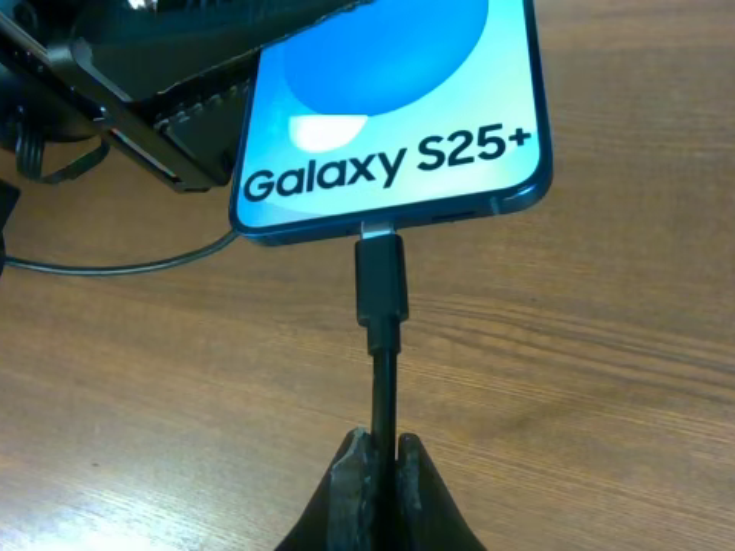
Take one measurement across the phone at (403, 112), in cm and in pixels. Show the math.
Physical span ≈ 7.4 cm
Edges: (245, 133), (543, 94)
Span in the image = √((543 − 245)² + (133 − 94)²) = 301 px
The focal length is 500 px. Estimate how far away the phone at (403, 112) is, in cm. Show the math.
Depth = focal length × physical span ÷ span in the image = 500 × 7.4 ÷ 301 = 12.3 cm
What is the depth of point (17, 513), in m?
0.427
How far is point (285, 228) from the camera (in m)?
0.114
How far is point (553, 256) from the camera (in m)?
0.367
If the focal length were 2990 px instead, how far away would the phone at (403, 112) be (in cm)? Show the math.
Depth = focal length × physical span ÷ span in the image = 2990 × 7.4 ÷ 301 = 73.5 cm
